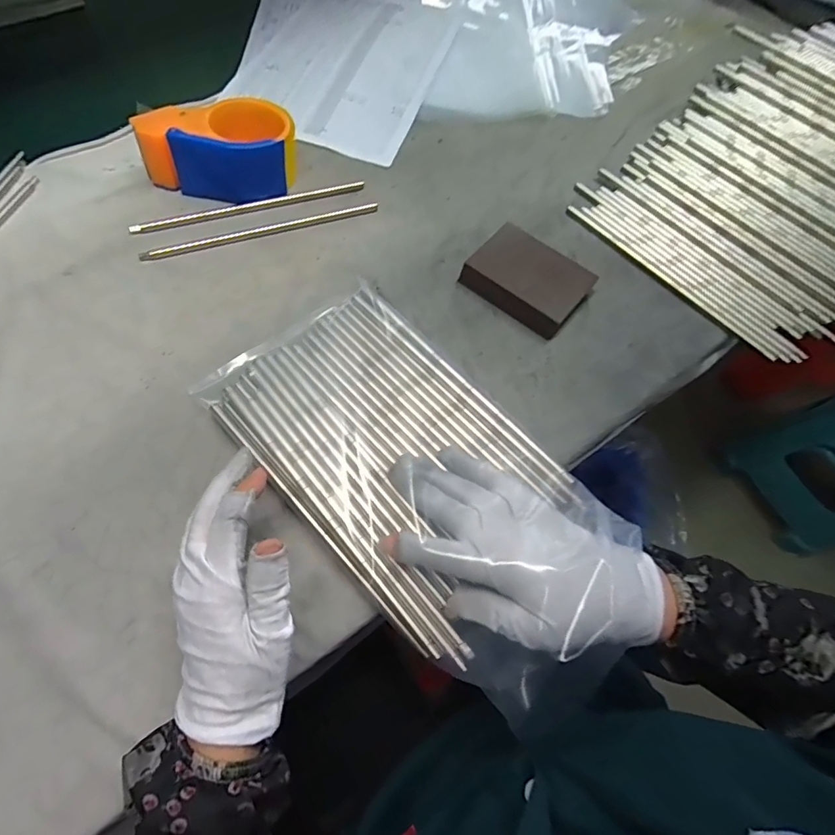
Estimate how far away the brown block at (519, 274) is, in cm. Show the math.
Opposite edges: (480, 247), (575, 310)
Real span ≈ 10.1 cm
Span in pixels = √((575 − 480)² + (310 − 247)²) = 114 px
Focal length ≈ 470 px
Distance from the camera = focal length × real span / span in pixels = 470 × 10.1 / 114 = 41.6 cm
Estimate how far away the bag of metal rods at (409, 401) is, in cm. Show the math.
Opposite edges: (251, 348), (611, 670)
Real span ≈ 33.9 cm
Span in pixels = √((611 − 251)² + (670 − 348)²) = 483 px
Distance from the camera = focal length × real span / span in pixels = 470 × 33.9 / 483 = 33.0 cm
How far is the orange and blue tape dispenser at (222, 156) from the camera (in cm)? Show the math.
Opposite edges: (142, 160), (295, 141)
Real span ≈ 14.5 cm
Span in pixels = √((295 − 142)² + (160 − 141)²) = 154 px
Distance from the camera = focal length × real span / span in pixels = 470 × 14.5 / 154 = 44.3 cm
